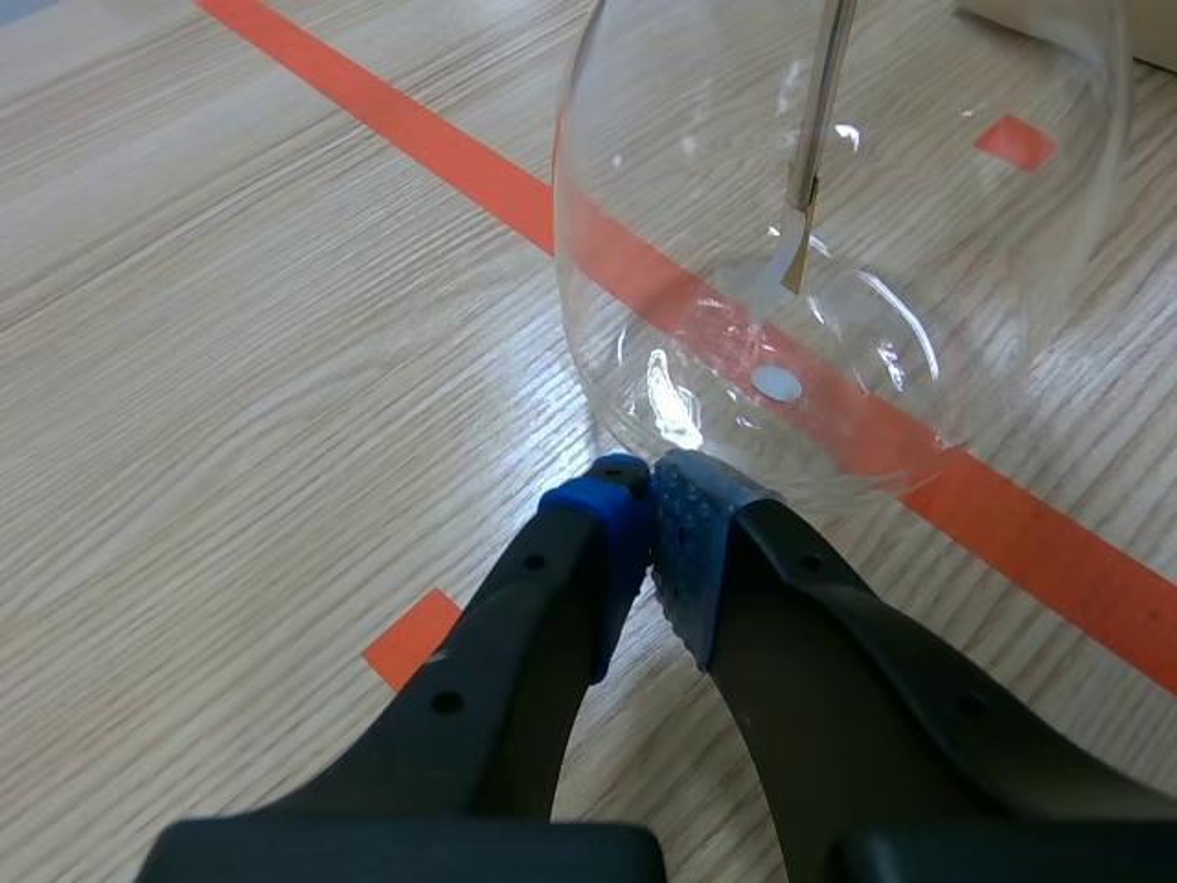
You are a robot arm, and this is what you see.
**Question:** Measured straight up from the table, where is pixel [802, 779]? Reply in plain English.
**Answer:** It's 4.3 centimeters up.

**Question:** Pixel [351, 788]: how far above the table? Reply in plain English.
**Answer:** Its height is 7.8 centimeters.

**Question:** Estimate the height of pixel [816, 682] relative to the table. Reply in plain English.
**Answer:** It's 5.4 centimeters up.

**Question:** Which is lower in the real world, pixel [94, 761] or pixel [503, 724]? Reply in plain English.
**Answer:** It's pixel [94, 761].

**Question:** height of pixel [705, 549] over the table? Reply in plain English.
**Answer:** It's 4.3 centimeters up.

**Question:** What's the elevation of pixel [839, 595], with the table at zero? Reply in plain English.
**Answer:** Its height is 6.0 centimeters.

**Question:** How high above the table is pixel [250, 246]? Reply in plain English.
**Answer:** Its height is 0.0 centimeters.

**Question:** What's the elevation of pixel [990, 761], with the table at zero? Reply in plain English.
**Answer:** It's 7.2 centimeters up.

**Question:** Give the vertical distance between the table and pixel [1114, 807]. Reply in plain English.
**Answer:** It's 7.4 centimeters up.

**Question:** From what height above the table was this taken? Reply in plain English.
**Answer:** It's 13.8 centimeters up.

